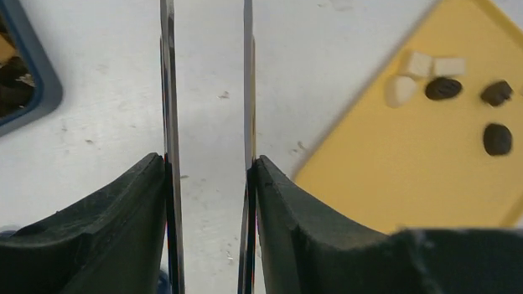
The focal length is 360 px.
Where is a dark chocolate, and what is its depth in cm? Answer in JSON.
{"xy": [498, 135], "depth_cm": 38.2}
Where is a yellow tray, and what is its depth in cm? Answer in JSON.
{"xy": [401, 171], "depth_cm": 38.5}
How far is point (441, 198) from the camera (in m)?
0.39
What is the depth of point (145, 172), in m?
0.12
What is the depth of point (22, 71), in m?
0.33
